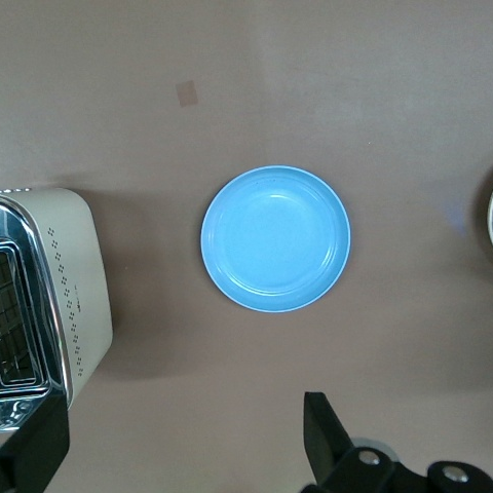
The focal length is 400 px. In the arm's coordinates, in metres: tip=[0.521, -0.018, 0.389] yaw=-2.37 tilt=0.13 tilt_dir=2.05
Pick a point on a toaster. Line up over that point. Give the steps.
Toaster: at (22, 249)
Going straight down, the gripper lands at: (216, 237)
Error right in the image: about -0.179 m
Error up in the image: about 0.022 m (as if seen from straight overhead; perspective puts the point's pixel below the landing spot)
Image right, in the arm's axes = (cos(yaw), sin(yaw)) = (cos(-2.37), sin(-2.37)) = (-0.717, -0.697)
Image up, in the arm's axes = (-sin(yaw), cos(yaw)) = (0.697, -0.717)
Move = error right * image right + error up * image up = -0.179 * (-0.717, -0.697) + 0.022 * (0.697, -0.717) = (0.144, 0.109) m
Goal = tip + move = (0.521, -0.018) + (0.144, 0.109) = (0.665, 0.091) m
Distance to move = sqrt(0.144^2 + 0.109^2) = 0.181 m
Lined up to begin with (within 0.02 m)? 0.181 >= 0.02, so no
